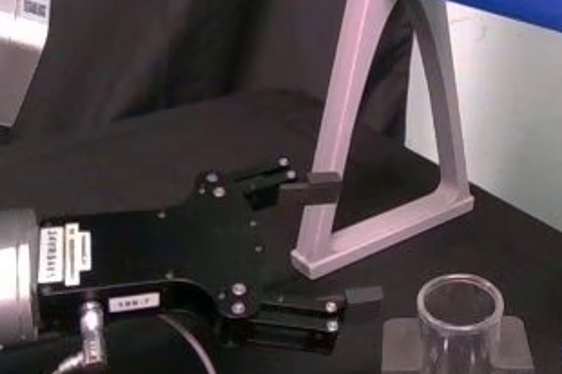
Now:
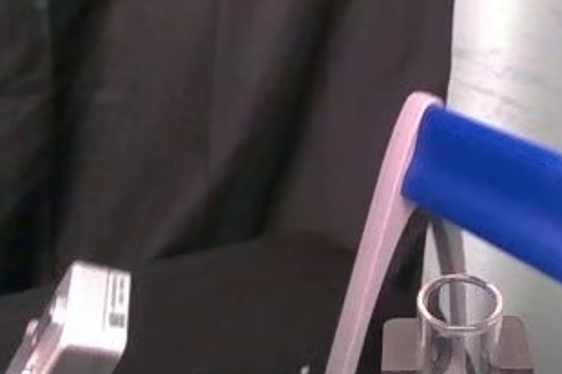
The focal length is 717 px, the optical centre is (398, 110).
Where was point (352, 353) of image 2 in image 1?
[335, 166]
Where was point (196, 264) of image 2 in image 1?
[162, 120]
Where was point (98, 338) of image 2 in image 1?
[10, 27]
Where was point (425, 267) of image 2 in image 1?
[407, 131]
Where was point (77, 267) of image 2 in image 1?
out of view
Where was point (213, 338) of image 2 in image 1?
[184, 184]
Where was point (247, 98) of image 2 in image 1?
out of view
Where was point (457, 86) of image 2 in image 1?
out of view
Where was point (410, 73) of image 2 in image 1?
out of view
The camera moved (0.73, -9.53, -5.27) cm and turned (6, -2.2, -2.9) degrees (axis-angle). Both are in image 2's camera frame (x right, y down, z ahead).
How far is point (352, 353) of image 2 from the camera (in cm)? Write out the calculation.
Match in image 1: (335, 166)
Lens distortion: small
Corrected for the turn = (335, 166) rotated by (-6, 2.2, 2.9) degrees = (357, 240)
Shift in y = 240 - 353 = -113 px
Pixels from centre = 240 - 110 = 130 px
Depth = (focal length * move down - pixels from centre * move ahead) / shift = (717 * (-9.53) - 130 * (-5.27)) / (-113) = (-6833.01 - (-685.1)) / (-113) = -6147.91 / (-113) = 54.4 cm
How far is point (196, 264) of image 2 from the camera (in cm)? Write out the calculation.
Match in image 1: (162, 120)
Lens distortion: small
Corrected for the turn = (162, 120) rotated by (-6, 2.2, 2.9) degrees = (189, 184)
Shift in y = 184 - 264 = -80 px
Pixels from centre = 184 - 110 = 74 px
Depth = (focal length * move down - pixels from centre * move ahead) / shift = (717 * (-9.53) - 74 * (-5.27)) / (-80) = (-6833.01 - (-389.98)) / (-80) = -6443.03 / (-80) = 80.5 cm
